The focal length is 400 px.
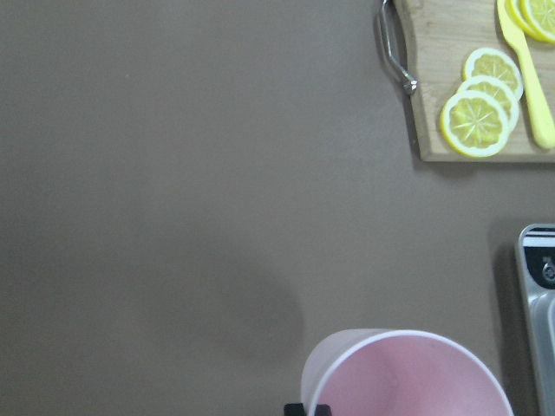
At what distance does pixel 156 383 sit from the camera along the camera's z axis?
0.948 ft

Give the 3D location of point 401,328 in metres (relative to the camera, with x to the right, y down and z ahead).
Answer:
(0.099, 0.095, 0.324)

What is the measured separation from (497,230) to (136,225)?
307 millimetres

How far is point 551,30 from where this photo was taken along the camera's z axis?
39.2cm

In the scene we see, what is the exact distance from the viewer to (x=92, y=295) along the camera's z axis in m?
0.30

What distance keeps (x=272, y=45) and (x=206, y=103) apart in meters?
0.09

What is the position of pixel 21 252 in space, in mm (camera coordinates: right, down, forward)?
(-190, 31, 297)

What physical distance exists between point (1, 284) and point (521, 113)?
45.9 cm

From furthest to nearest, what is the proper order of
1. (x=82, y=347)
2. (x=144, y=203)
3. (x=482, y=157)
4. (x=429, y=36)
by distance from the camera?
(x=429, y=36)
(x=482, y=157)
(x=144, y=203)
(x=82, y=347)

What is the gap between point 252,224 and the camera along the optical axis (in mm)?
328

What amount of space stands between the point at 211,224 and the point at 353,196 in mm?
123

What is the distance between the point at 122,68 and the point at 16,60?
0.279 ft

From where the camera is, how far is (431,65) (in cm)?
37.5

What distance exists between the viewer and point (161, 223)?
316 mm

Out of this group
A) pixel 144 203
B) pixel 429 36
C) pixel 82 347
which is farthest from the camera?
pixel 429 36

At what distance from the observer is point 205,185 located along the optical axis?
0.33 meters

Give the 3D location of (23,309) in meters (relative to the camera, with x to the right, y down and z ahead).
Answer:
(-0.182, 0.071, 0.288)

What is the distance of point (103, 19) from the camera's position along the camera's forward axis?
353 millimetres

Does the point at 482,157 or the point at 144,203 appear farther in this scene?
the point at 482,157

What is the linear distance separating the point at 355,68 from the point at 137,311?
0.28 m

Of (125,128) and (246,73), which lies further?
(246,73)

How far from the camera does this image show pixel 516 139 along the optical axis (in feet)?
1.21

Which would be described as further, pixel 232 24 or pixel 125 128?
pixel 232 24
